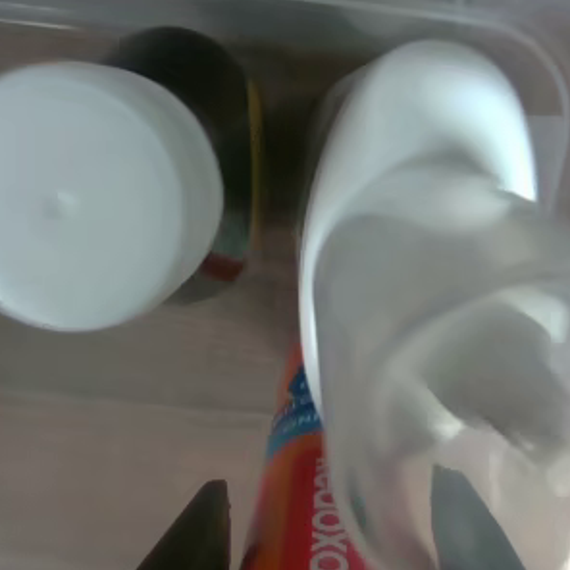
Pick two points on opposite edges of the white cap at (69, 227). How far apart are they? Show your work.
Actual size ~ 3.0 cm
Edges: (53, 327), (97, 67)
Size in pixels = sqrt((97 - 53)**2 + (327 - 67)**2) = 264 px
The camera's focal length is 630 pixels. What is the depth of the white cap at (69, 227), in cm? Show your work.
Distance = focal length * actual size / size in pixels = 630 * 3.0 / 264 = 7.2 cm
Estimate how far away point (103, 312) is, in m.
0.07
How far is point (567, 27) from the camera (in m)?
0.17
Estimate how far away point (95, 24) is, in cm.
17.1
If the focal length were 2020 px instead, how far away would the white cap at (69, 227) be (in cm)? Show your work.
Distance = focal length * actual size / size in pixels = 2020 * 3.0 / 264 = 23.0 cm
